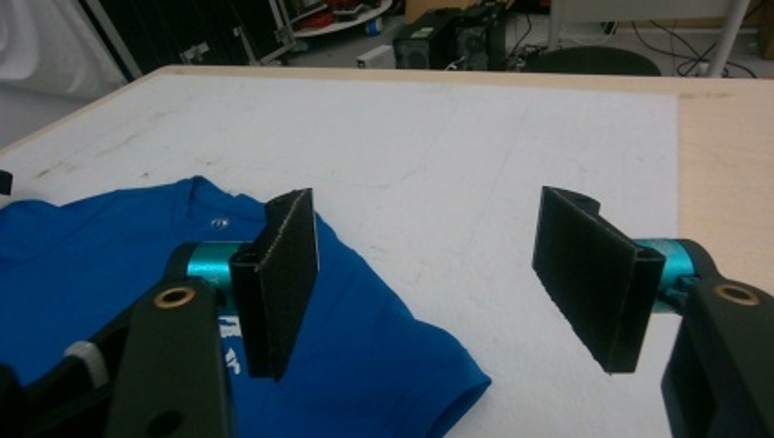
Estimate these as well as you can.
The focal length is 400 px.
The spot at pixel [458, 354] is 1.8 centimetres above the tabletop.
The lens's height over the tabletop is 20.1 centimetres.
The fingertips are 12.2 centimetres off the tabletop.
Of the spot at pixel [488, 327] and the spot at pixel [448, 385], the spot at pixel [448, 385] is higher.
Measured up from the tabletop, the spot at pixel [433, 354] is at 1.7 centimetres.
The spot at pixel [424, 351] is 1.5 centimetres above the tabletop.
